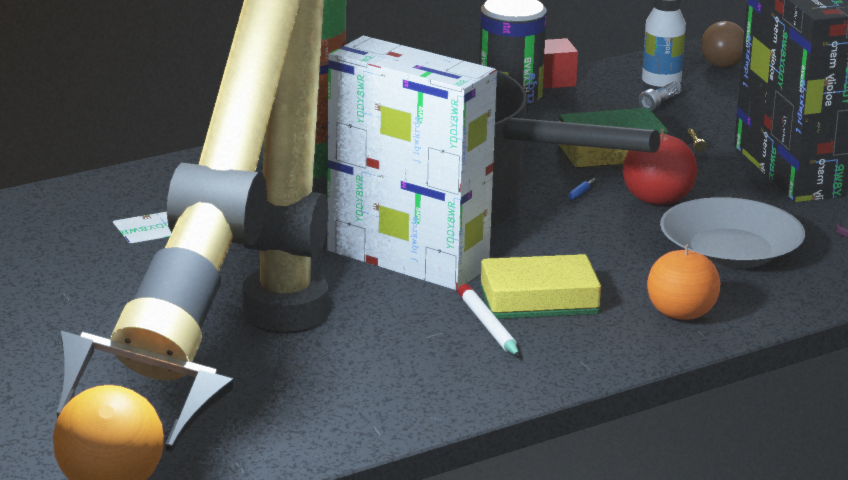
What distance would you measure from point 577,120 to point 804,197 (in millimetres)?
262

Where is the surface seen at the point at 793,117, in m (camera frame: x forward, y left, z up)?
(2.378, -0.382, 0.127)

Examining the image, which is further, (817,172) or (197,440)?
(817,172)

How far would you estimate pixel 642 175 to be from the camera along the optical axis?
7.704ft

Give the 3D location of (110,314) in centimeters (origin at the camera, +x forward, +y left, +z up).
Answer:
(214.0, 29.2, -6.9)

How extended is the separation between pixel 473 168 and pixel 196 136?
245.3 centimetres

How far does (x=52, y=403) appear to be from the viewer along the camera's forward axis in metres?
1.991

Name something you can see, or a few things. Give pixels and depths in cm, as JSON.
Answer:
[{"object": "box", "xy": [410, 160], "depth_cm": 217.2}, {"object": "ball", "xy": [723, 44], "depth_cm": 270.1}]

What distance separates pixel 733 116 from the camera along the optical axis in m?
2.602

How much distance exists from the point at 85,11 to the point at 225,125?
338.4 cm

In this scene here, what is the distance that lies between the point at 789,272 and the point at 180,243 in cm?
70.6

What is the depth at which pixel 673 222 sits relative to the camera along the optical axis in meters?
2.306

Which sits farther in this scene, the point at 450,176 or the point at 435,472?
the point at 450,176

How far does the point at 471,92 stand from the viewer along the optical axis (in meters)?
2.122

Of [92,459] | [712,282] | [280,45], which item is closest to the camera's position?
[92,459]

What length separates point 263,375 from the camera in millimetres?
2044

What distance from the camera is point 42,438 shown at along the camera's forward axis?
1938 mm

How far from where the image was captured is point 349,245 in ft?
7.387
